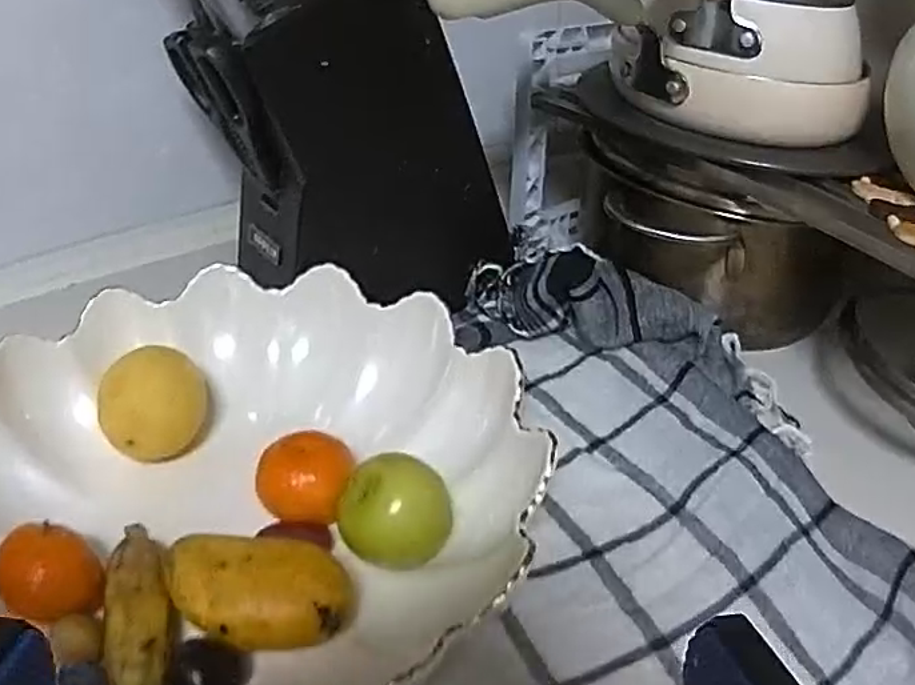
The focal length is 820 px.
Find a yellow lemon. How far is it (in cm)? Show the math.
Location: (152, 401)
Endpoints: (154, 345), (154, 463)
Apparent size = 463 - 345 = 118 px
Actual size ≈ 5.9 cm
Distance = focal length * actual size / apparent size = 820 * 5.9 / 118 = 41.0 cm
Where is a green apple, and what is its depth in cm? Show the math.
Location: (392, 509)
Endpoints: (346, 488), (449, 536)
Apparent size = sqrt((449 - 346)^2 + (536 - 488)^2) = 114 px
Actual size ≈ 4.7 cm
Distance = focal length * actual size / apparent size = 820 * 4.7 / 114 = 33.8 cm
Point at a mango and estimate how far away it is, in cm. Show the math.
Location: (260, 591)
Endpoints: (170, 591), (353, 598)
Apparent size = sqrt((353 - 170)^2 + (598 - 591)^2) = 183 px
Actual size ≈ 7.3 cm
Distance = focal length * actual size / apparent size = 820 * 7.3 / 183 = 32.7 cm
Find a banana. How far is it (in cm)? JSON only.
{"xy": [139, 632], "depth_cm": 30.1}
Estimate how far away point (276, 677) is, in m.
0.307
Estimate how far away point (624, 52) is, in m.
0.474
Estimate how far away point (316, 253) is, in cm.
45.0
